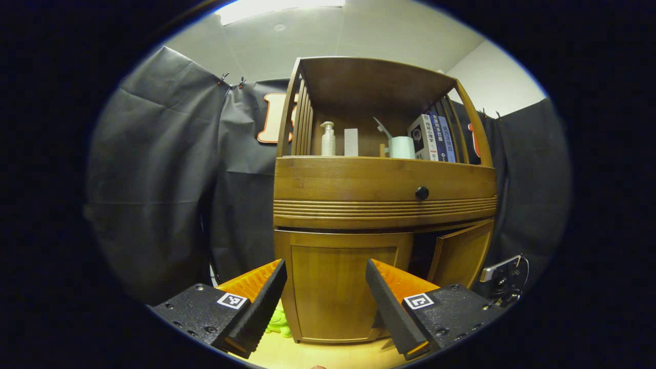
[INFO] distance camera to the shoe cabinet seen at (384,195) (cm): 27
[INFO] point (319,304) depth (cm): 28
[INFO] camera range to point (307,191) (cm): 28
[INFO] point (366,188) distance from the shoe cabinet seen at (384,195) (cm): 4
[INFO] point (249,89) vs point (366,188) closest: point (366,188)
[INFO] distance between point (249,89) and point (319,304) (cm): 104
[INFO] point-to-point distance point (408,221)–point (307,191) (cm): 19
